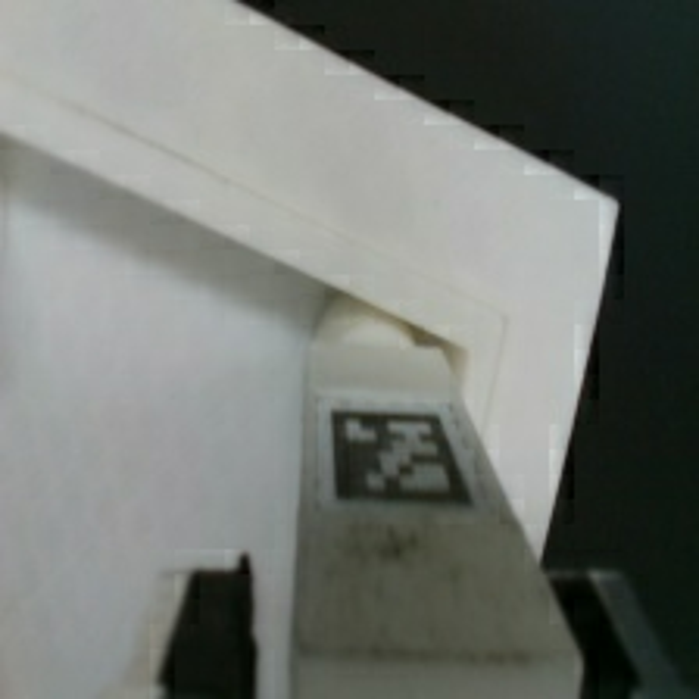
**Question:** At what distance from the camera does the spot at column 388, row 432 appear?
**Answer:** 8.4 cm

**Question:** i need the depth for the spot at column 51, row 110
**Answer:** 10.0 cm

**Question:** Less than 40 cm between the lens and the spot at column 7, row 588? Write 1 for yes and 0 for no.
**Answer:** 1

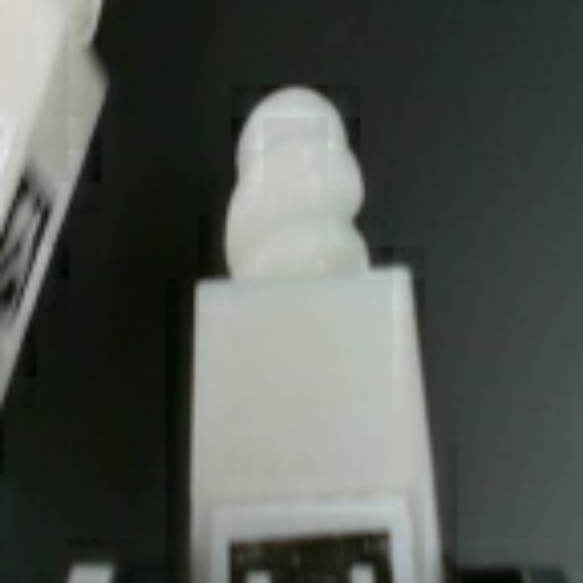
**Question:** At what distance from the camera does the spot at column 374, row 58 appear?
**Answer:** 16.7 cm

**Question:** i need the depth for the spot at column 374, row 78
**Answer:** 16.6 cm

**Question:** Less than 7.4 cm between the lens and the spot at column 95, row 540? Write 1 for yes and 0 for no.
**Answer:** 0

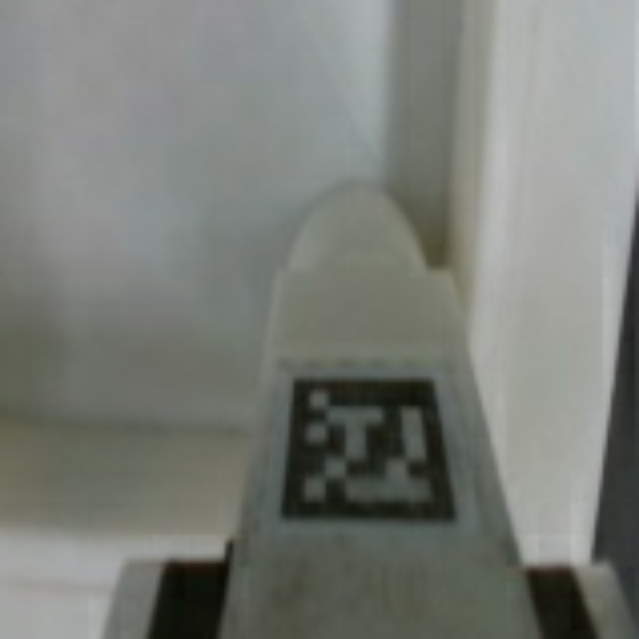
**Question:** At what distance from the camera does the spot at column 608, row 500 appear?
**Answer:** 15.5 cm

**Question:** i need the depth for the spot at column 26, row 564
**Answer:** 12.7 cm

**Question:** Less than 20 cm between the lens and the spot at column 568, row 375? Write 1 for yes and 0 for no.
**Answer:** 1

